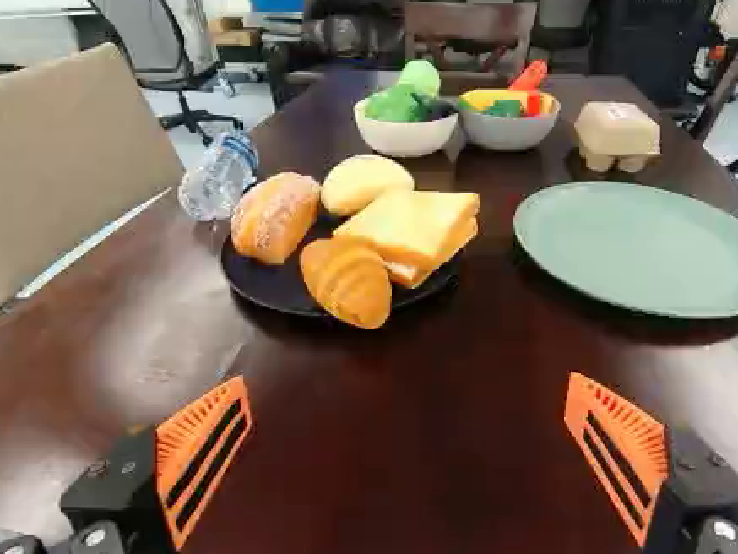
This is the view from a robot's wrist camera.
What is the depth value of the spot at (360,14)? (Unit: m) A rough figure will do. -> ~2.68 meters
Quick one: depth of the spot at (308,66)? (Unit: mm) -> ~2578 millimeters
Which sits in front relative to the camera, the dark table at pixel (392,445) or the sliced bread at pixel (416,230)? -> the dark table
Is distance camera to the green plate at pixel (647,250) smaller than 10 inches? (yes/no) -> no
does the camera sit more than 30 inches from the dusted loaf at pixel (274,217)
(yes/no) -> no
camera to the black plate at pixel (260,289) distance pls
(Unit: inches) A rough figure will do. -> ~15 inches
